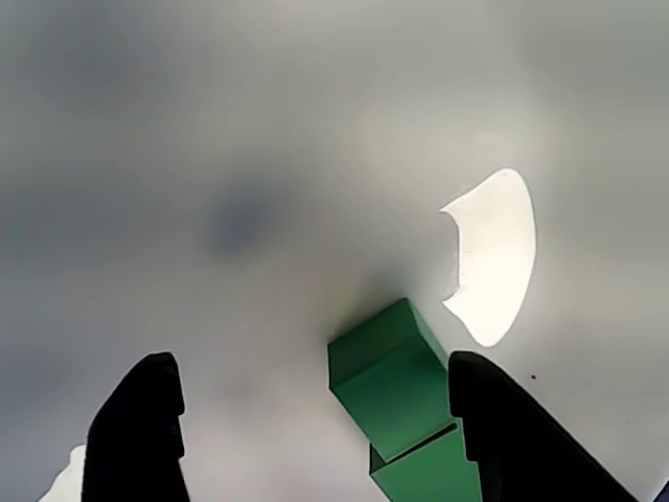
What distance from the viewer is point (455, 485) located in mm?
110

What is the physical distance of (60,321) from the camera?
0.419 feet

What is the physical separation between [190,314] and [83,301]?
0.030 metres

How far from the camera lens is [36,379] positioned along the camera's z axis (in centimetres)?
13.0

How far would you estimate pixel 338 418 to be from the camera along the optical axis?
14.0 cm

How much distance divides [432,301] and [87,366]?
3.61 inches

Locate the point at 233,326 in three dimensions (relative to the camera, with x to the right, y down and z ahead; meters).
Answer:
(-0.034, 0.019, 0.134)

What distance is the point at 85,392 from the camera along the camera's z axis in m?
0.132

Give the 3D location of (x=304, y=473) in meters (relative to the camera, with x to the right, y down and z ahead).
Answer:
(-0.019, 0.060, 0.143)

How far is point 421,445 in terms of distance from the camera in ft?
0.356

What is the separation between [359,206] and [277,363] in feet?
0.141

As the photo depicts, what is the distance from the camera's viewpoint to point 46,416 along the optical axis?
0.132m

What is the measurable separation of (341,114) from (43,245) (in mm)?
83

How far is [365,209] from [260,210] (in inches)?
0.95

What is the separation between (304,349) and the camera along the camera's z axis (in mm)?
137

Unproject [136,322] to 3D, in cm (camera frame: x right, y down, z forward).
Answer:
(-5.9, 1.9, 13.0)

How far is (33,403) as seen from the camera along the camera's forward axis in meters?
0.131
